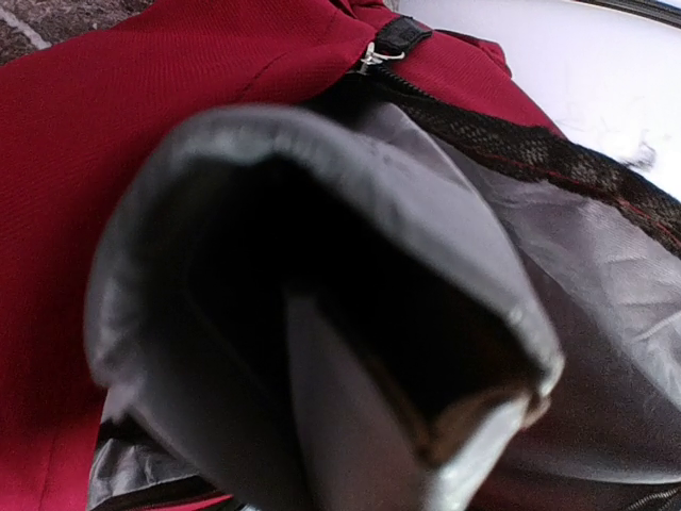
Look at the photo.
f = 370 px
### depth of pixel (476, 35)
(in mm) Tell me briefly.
Measured from the camera, pixel (476, 35) is 530 millimetres away.

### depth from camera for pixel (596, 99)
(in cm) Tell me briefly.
The z-distance from the camera to pixel (596, 99) is 46.0 centimetres.

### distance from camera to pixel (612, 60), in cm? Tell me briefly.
From the viewpoint of this photo, pixel (612, 60) is 43.4 centimetres away.

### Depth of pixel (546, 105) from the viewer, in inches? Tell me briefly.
Pixel (546, 105) lies at roughly 19.6 inches from the camera.

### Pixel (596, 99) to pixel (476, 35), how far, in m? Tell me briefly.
In the real scene, pixel (596, 99) and pixel (476, 35) are separated by 0.237 metres, point to point.

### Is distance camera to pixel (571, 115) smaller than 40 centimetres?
nope

